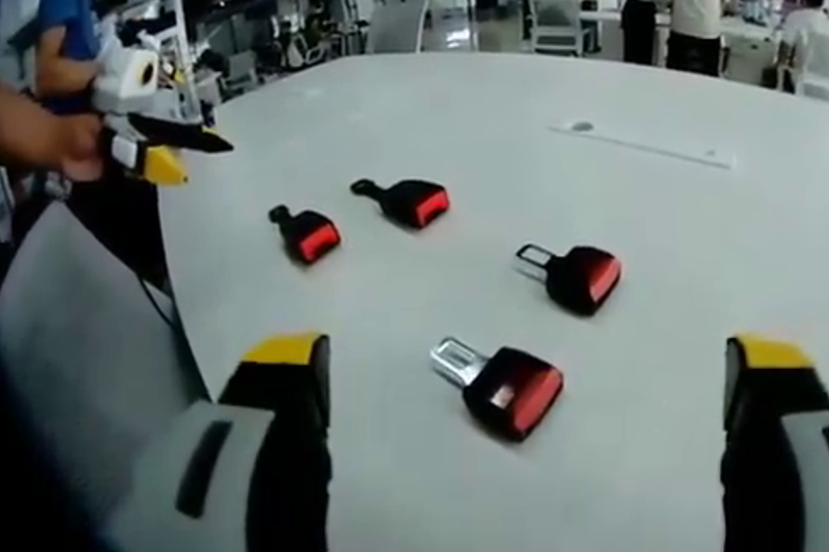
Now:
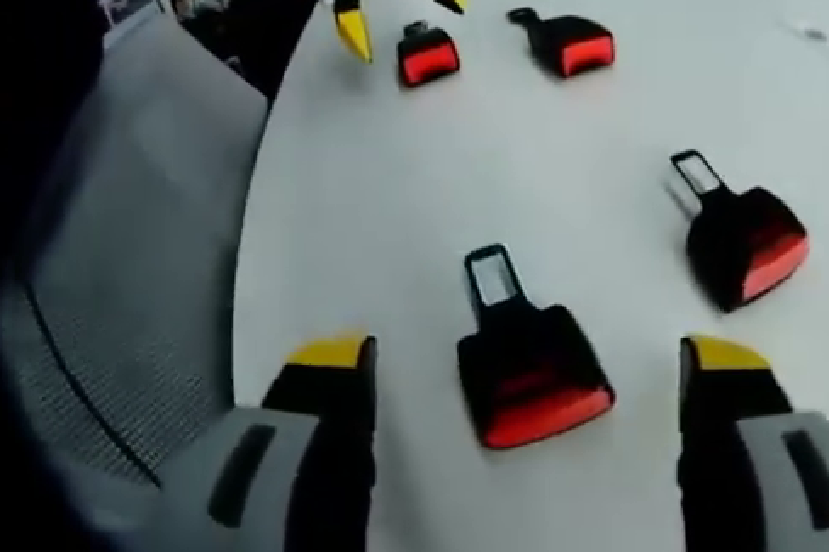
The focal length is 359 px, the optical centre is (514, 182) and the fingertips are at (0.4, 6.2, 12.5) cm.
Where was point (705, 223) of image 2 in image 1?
[554, 278]
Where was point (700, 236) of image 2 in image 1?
[554, 285]
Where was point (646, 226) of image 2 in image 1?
[518, 295]
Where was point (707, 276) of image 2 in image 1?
[567, 303]
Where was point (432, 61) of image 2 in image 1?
[320, 240]
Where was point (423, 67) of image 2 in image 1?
[315, 245]
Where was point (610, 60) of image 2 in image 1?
[448, 205]
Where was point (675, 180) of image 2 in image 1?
[523, 265]
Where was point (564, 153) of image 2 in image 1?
[446, 275]
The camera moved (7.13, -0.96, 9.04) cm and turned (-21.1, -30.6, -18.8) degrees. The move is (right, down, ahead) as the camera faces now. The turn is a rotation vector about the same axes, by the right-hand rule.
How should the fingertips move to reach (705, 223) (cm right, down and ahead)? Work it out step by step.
In image 1: (554, 278)
Lens distortion: too large to triangulate
Depth ≈ 14.5 cm
Right of the camera ≈ 8.6 cm
Down from the camera ≈ 1.9 cm
Offset = (right, down, depth) - fingertips = (8.6, 1.9, 14.5) - (0.4, 6.2, 12.5) = (8.2, -4.3, 2.0) cm
Between the fingers? no
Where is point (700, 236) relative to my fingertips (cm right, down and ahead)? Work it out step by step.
In image 1: (554, 285)
Lens distortion: too large to triangulate
Depth ≈ 14.5 cm
Right of the camera ≈ 8.4 cm
Down from the camera ≈ 2.5 cm
Offset = (right, down, depth) - fingertips = (8.4, 2.5, 14.5) - (0.4, 6.2, 12.5) = (8.0, -3.7, 2.0) cm
Between the fingers? no
